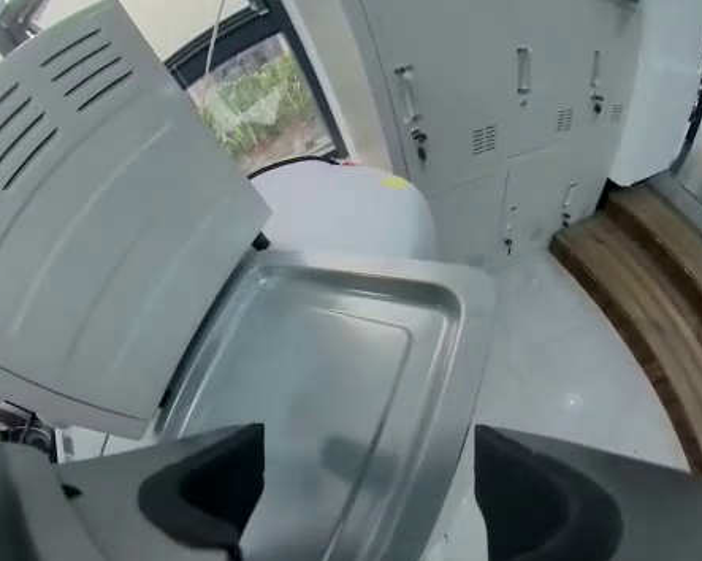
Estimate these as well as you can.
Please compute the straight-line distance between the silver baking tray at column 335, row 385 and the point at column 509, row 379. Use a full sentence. distance from the silver baking tray at column 335, row 385 to the point at column 509, row 379 is roughly 80.1 centimeters
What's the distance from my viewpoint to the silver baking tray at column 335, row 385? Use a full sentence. The camera depth at the silver baking tray at column 335, row 385 is 13.8 centimeters.
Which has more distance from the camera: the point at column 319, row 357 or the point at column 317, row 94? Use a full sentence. In this photo, of the point at column 317, row 94 and the point at column 319, row 357, the more distant one is the point at column 317, row 94.
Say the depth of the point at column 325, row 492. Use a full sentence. The camera sees the point at column 325, row 492 at a depth of 10.3 centimeters.
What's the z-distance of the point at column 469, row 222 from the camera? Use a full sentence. The camera depth at the point at column 469, row 222 is 65.8 centimeters.
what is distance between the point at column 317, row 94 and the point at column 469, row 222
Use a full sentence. A straight line from the point at column 317, row 94 to the point at column 469, row 222 would be 82.5 centimeters long.
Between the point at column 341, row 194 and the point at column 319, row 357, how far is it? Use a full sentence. The point at column 319, row 357 and the point at column 341, row 194 are 18.7 centimeters apart.
